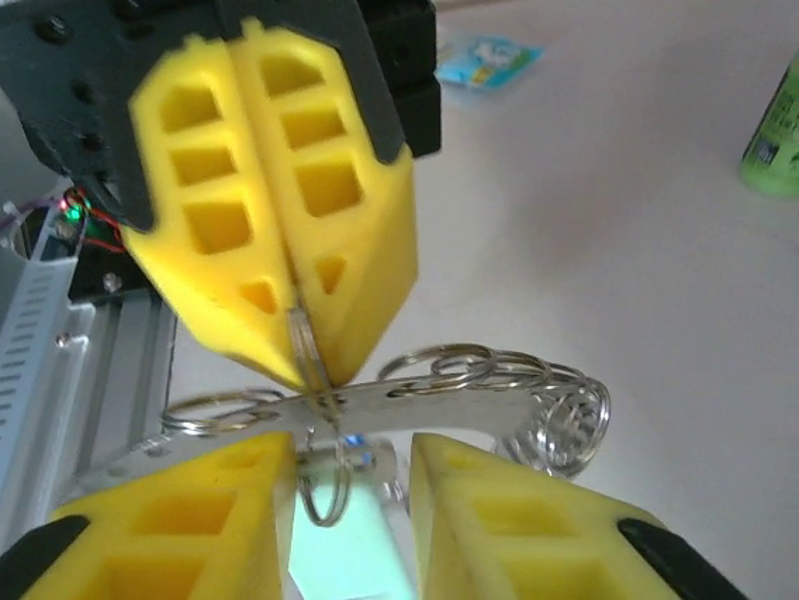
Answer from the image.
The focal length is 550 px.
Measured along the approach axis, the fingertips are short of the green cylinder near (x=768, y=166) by 29.9 centimeters.
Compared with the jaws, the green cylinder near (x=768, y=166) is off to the right.
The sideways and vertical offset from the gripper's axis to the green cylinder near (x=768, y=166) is 28.6 centimeters to the right and 3.8 centimeters down.
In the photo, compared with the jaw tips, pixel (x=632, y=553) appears lower.
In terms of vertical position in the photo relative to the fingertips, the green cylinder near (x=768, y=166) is further up.
